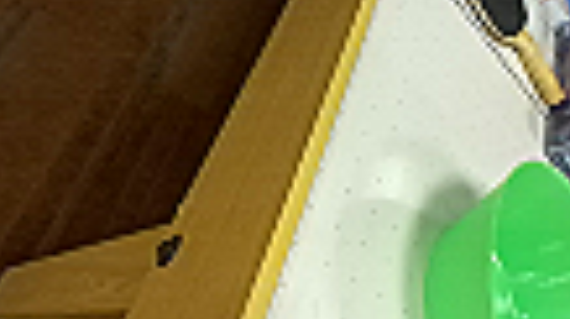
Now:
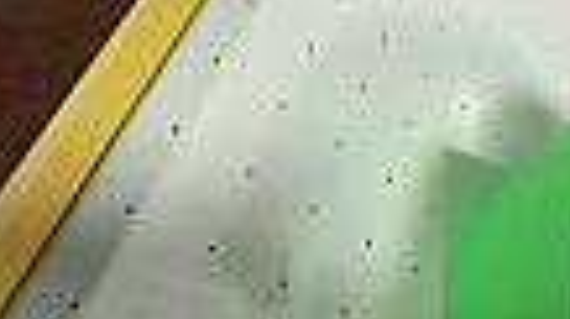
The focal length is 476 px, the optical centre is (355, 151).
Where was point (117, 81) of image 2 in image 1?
[305, 187]
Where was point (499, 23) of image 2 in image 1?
[442, 138]
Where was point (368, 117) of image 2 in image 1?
[384, 196]
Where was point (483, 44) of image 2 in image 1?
[435, 151]
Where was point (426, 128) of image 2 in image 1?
[410, 200]
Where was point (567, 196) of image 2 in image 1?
[485, 233]
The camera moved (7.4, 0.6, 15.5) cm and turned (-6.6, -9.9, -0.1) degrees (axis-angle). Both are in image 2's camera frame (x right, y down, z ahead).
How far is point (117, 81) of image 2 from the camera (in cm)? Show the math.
Match in image 1: (305, 187)
Lens distortion: small
Corrected for the turn = (305, 187) rotated by (6.6, 9.9, 0.1) degrees = (388, 132)
Disparity in x = 388 - 117 = 271 px
Pixels from centre = 388 - 355 = 33 px
Depth = (focal length · move right - pixels from centre · move ahead) / disparity = (476 · 7.4 - 33 · 15.5) / 271 = (3522.4 - 511.5) / 271 = 3010.9 / 271 = 11.1 cm
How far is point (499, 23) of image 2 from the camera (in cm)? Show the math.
Match in image 1: (442, 138)
Lens distortion: small
Corrected for the turn = (442, 138) rotated by (6.6, 9.9, 0.1) degrees = (532, 81)
Disparity in y = 81 - 23 = 58 px
Pixels from centre = 81 - 151 = -70 px
Depth = (focal length · move down - pixels from centre · move ahead) / disparity = (476 · 0.6 - (-70) · 15.5) / 58 = (285.6 - (-1085)) / 58 = 1370.6 / 58 = 23.6 cm
